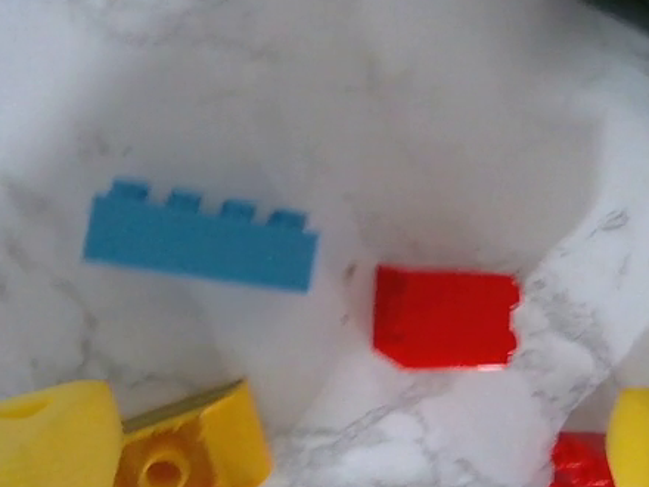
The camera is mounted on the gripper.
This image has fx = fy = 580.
### For a narrow frame that holds only half the photo, left or right, which half should go in so the blue lego @ [171, 238] is included?
left

### Would at least one of these be false in the camera view: 'the blue lego @ [171, 238] is left of the gripper', 'the gripper is right of the blue lego @ [171, 238]'?
no

### Cropping in from just one edge, from which edge, top or bottom, would the yellow lego @ [193, 455] survive longer than the blue lego @ [171, 238]?
top

### Judged from the camera's view, is the sentence 'the yellow lego @ [193, 455] is not on the gripper's left' false or true?
false

